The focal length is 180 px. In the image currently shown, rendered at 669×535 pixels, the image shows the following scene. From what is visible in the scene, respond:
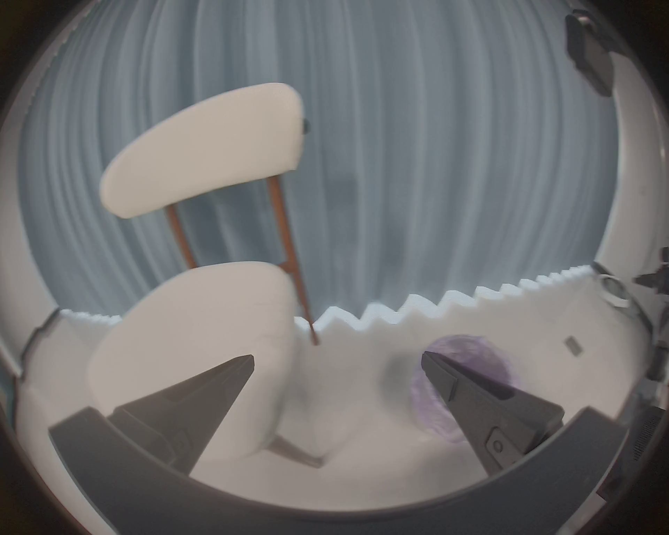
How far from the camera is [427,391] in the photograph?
0.296 meters

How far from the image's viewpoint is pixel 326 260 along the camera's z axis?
677 millimetres

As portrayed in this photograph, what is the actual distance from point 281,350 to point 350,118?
0.524 m

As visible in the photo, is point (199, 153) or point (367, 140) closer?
point (199, 153)

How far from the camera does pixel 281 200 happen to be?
1.208 ft

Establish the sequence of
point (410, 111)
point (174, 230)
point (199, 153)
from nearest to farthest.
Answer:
point (199, 153), point (410, 111), point (174, 230)

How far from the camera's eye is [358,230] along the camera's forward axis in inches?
20.60

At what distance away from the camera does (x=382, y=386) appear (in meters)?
0.516

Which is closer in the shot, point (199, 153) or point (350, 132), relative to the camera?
point (199, 153)

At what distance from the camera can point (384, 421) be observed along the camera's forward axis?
0.416 metres

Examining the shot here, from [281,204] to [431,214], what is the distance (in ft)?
1.736

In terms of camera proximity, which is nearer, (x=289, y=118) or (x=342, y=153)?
(x=289, y=118)

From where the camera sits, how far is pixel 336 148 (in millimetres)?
442

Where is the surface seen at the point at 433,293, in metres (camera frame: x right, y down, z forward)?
(0.433, 0.115, 0.726)

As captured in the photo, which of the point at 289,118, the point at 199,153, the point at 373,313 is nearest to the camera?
the point at 289,118

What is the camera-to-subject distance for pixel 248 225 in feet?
1.750

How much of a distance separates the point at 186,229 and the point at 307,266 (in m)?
0.413

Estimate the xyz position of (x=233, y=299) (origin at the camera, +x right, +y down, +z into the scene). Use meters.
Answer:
(-0.174, 0.054, 0.281)

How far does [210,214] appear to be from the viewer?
47.9 cm

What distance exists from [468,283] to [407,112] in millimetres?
762

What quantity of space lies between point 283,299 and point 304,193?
336mm

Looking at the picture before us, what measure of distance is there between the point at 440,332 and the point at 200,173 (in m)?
0.941

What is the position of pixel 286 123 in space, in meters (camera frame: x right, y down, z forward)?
(-0.071, -0.209, 0.212)
